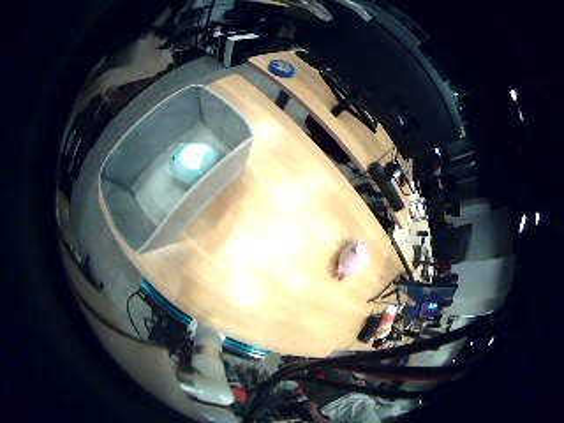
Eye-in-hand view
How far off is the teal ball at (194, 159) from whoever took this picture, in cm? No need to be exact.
24
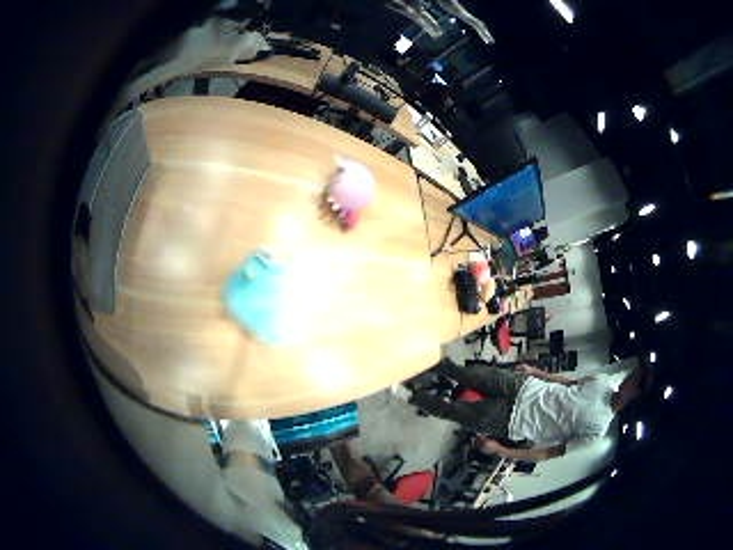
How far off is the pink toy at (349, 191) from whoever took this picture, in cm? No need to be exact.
34
